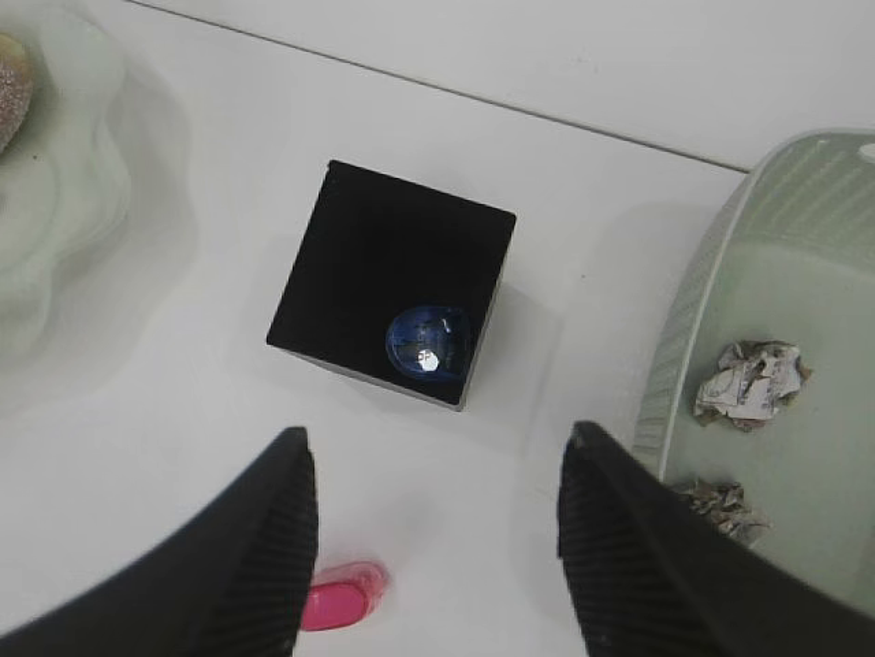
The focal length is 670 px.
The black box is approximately 7 centimeters in width.
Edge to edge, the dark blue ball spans 3 centimeters.
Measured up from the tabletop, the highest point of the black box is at 11 centimeters.
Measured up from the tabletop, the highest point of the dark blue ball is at 12 centimeters.
